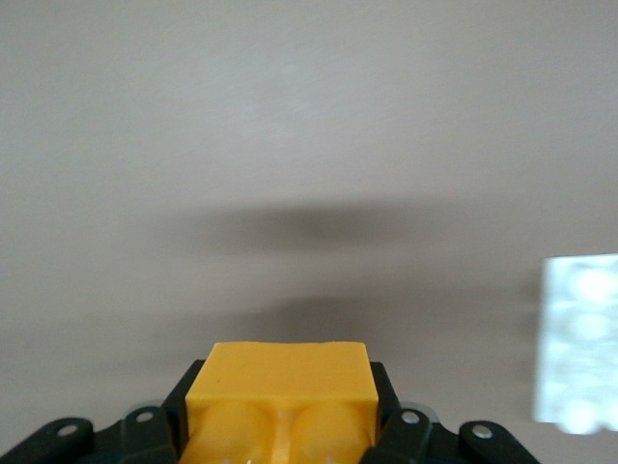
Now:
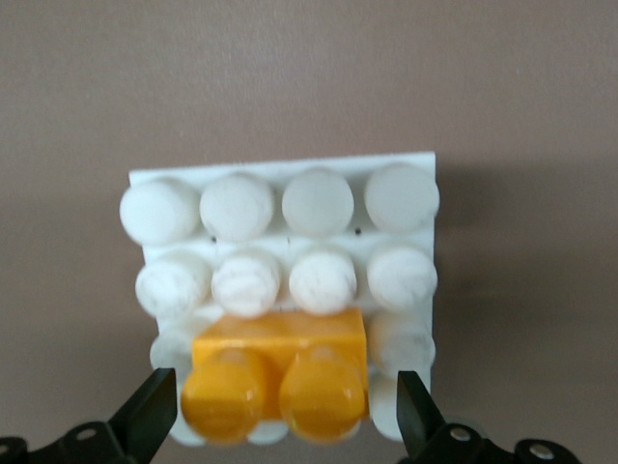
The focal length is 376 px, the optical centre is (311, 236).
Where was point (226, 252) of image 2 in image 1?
[600, 308]
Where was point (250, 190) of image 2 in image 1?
out of view
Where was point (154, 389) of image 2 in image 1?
on the gripper
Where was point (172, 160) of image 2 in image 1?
[567, 251]
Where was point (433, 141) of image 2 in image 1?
out of view
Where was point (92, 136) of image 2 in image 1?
[522, 236]
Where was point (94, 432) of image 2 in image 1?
on the gripper
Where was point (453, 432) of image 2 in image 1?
on the gripper
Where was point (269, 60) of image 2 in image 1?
out of view
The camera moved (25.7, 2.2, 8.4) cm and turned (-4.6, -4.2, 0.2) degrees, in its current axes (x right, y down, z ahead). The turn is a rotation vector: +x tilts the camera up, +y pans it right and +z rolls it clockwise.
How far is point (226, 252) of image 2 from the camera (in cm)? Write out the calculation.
In image 1: (600, 308)
Lens distortion: small
Without the rotation = (600, 308) rotated by (4.6, 4.2, -0.2) degrees = (643, 279)
Disparity in x = 643 − 226 = 417 px
Pixels from centre = 643 − 311 = 332 px
Depth = (focal length × move right − pixels from centre × move ahead) / disparity = (376 × 25.7 − 332 × 8.4) / 417 = (9663.2 − 2788.8) / 417 = 6874.4 / 417 = 16.5 cm
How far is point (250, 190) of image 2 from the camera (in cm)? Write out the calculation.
In image 1: out of view, so can't triangulate
Estimated depth ≈ 14.3 cm
